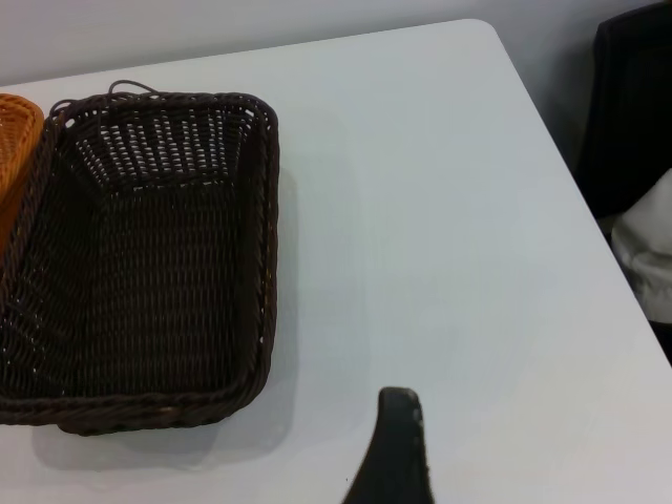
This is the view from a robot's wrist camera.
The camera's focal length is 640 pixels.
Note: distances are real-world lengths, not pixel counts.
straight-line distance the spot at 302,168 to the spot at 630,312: 13.0 inches.
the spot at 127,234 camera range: 23.7 inches.
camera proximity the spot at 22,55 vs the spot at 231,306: The spot at 231,306.
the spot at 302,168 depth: 25.6 inches.
